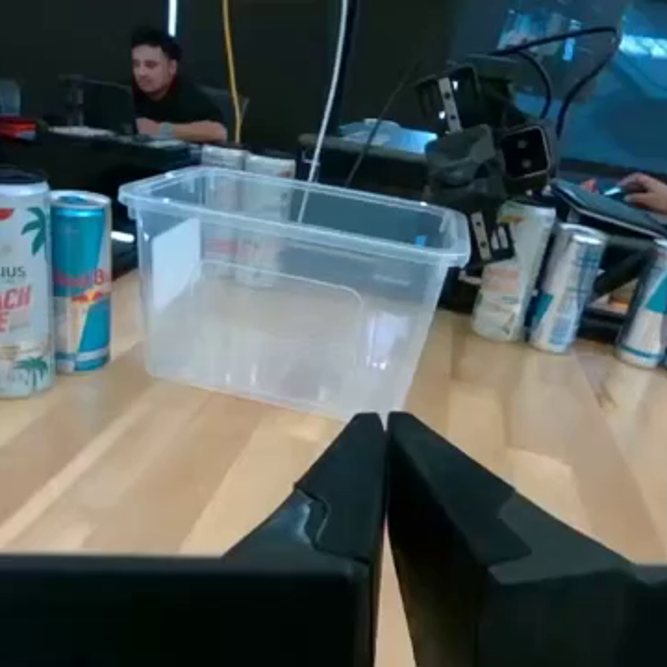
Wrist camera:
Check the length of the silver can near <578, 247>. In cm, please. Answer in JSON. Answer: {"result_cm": 13.4}
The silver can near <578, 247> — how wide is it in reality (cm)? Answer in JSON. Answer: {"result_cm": 5.1}
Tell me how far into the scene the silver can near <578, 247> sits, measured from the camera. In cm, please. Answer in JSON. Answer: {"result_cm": 62.2}
